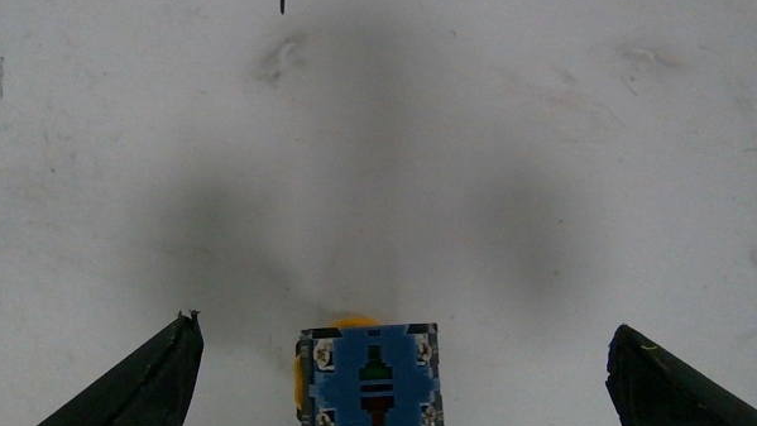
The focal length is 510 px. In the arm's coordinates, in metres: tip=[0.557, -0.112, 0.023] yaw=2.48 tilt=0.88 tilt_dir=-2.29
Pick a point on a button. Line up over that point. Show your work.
Button: at (375, 391)
Spot straight below the gripper: (381, 334)
Error right in the image: about -0.001 m
Error up in the image: about -0.013 m
Image right, in the arm's axes = (cos(yaw), sin(yaw)) = (cos(2.48), sin(2.48)) = (-0.789, 0.614)
Image up, in the arm's axes = (-sin(yaw), cos(yaw)) = (-0.614, -0.789)
Move = error right * image right + error up * image up = -0.001 * (-0.789, 0.614) + (-0.013) * (-0.614, -0.789) = (0.009, 0.010) m
Goal = tip + move = (0.557, -0.112) + (0.009, 0.010) = (0.566, -0.102) m
Length of the move = sqrt(0.009^2 + 0.010^2) = 0.013 m
Already lined up (within 0.02 m)? 0.013 < 0.02, so yes
